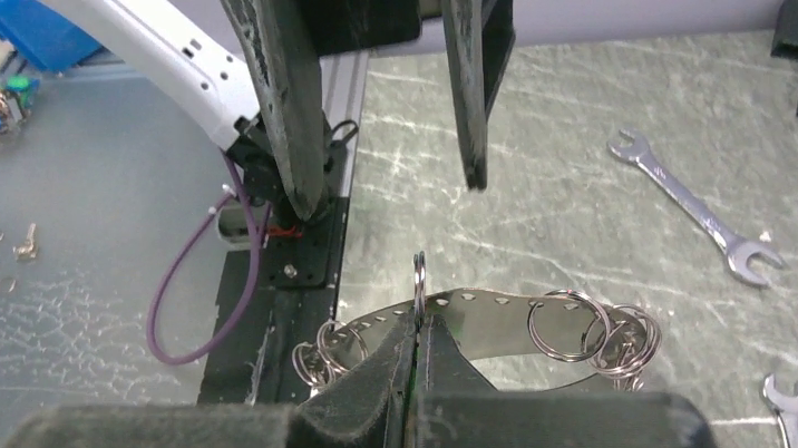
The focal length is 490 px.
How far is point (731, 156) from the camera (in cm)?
53.8
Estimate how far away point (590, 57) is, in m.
0.640
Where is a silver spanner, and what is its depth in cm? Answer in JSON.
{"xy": [740, 247], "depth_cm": 47.3}
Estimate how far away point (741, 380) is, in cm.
41.5
